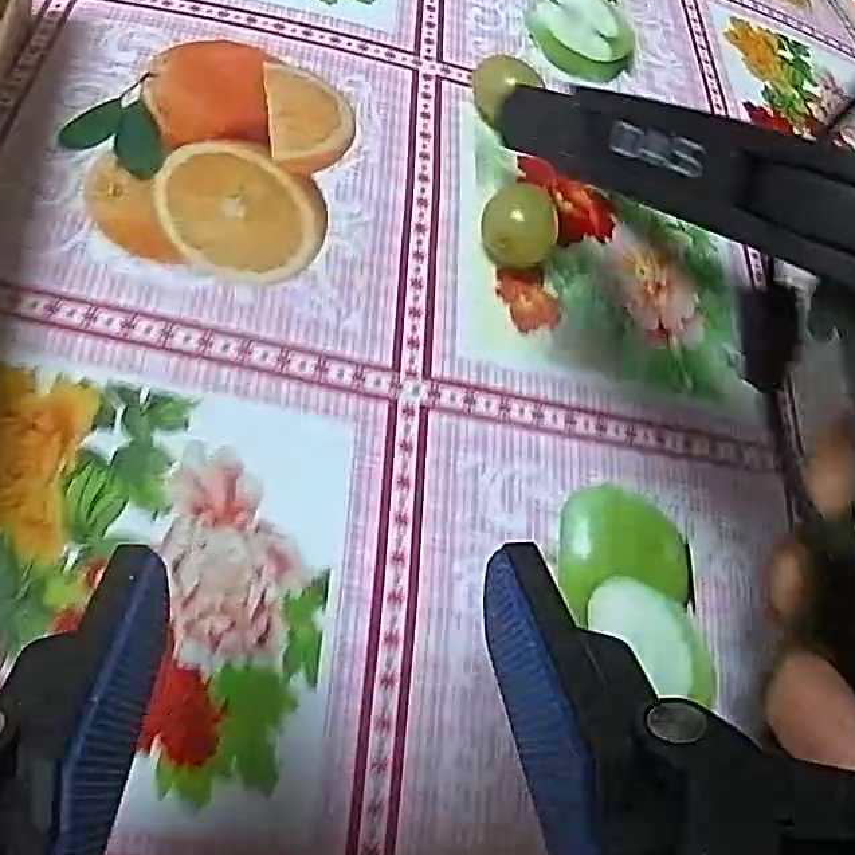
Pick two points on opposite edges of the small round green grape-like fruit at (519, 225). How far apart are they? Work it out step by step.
Actual size ≈ 2.4 cm
Endpoints: (519, 181), (519, 270)
Size in pixels = 270 - 181 = 89 px
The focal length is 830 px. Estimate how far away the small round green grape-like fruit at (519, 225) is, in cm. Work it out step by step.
Distance from the camera = focal length * actual size / size in pixels = 830 * 2.4 / 89 = 22.4 cm
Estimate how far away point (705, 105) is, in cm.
29.2
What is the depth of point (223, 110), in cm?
23.3
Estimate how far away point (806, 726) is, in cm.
12.9
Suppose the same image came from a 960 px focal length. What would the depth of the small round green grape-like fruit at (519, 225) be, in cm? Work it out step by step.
Distance from the camera = focal length * actual size / size in pixels = 960 * 2.4 / 89 = 25.9 cm
